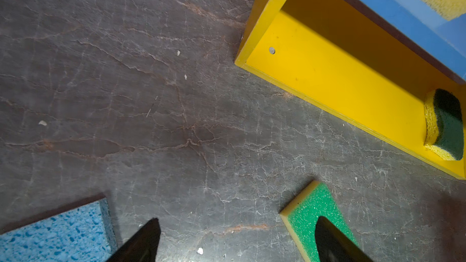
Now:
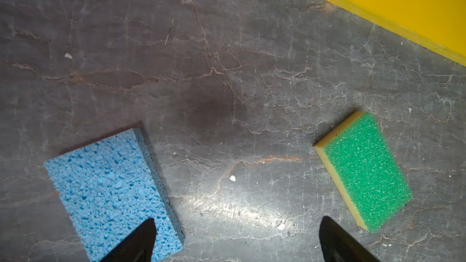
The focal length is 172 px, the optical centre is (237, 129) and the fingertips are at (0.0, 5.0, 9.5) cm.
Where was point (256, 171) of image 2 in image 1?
[225, 241]
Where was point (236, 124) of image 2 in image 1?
[207, 192]
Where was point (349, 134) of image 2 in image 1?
[308, 203]
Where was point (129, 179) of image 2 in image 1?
[83, 259]
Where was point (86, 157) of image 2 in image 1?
[35, 235]
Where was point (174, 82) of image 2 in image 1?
[150, 151]
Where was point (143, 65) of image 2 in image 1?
[121, 135]
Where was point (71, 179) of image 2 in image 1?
out of view
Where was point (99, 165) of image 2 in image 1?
[50, 244]
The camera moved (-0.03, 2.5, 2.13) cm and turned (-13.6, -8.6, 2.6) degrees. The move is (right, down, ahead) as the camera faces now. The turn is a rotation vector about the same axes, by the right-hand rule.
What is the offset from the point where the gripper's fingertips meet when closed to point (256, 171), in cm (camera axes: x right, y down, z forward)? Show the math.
Match in image 1: (225, 241)
Lens distortion: small, but non-square pixels can throw off triangulation
Depth by eye ≈ 19.1 cm
Right of the camera ≈ 2.1 cm
Down from the camera ≈ 4.4 cm
From the fingertips = (right, down, depth) - fingertips = (2.1, 4.4, 19.1) - (0.0, 5.0, 9.5) = (2.1, -0.6, 9.6) cm
Between the fingers? no
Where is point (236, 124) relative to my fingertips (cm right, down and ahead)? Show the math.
Match in image 1: (207, 192)
Lens distortion: small, but non-square pixels can throw off triangulation
Depth by eye ≈ 18.5 cm
Right of the camera = (x - centre x) * depth / focal length = (236 - 237) * 18.5 / 172 = -0.1 cm
Down from the camera = (y - centre y) * depth / focal length = (124 - 129) * 18.5 / 172 = -0.5 cm
From the fingertips = (right, down, depth) - fingertips = (-0.1, -0.5, 18.5) - (0.0, 5.0, 9.5) = (-0.1, -5.5, 9.0) cm
Between the fingers? no
